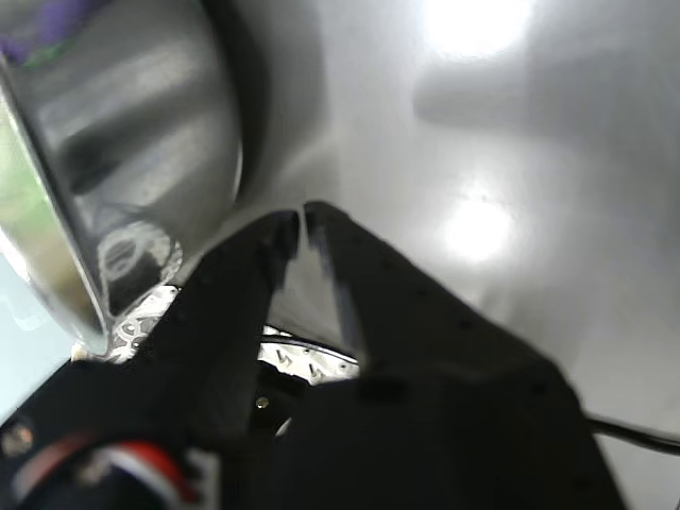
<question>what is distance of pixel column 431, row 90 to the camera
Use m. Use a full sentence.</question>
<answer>The z-distance from the camera to pixel column 431, row 90 is 0.138 metres.</answer>
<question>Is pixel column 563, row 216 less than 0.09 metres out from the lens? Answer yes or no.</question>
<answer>no</answer>
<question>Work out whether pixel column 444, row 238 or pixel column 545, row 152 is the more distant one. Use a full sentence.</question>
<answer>Comparing how far pixel column 444, row 238 and pixel column 545, row 152 are from the camera, the farther is pixel column 444, row 238.</answer>
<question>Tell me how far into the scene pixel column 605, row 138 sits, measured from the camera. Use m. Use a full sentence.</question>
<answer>The depth of pixel column 605, row 138 is 0.112 metres.</answer>
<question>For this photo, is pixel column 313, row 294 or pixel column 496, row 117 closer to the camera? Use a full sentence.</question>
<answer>Out of pixel column 313, row 294 and pixel column 496, row 117, closest to the camera is pixel column 496, row 117.</answer>
